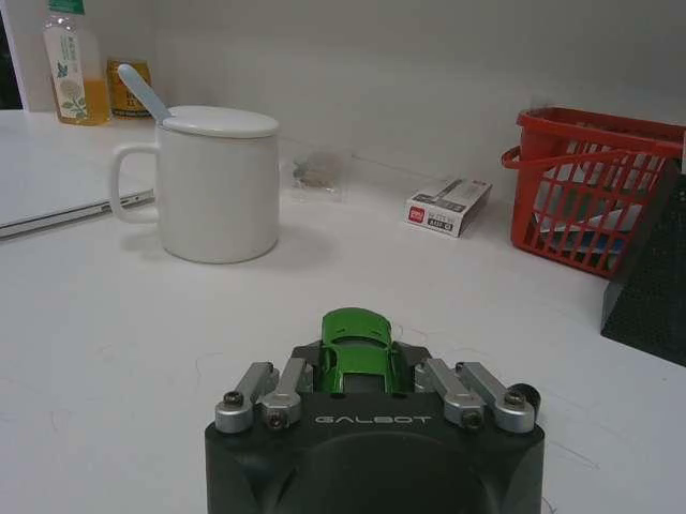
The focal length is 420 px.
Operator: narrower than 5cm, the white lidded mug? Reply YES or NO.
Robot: NO.
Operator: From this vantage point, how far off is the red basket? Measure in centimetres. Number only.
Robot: 32.3
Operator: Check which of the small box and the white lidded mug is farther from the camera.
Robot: small box
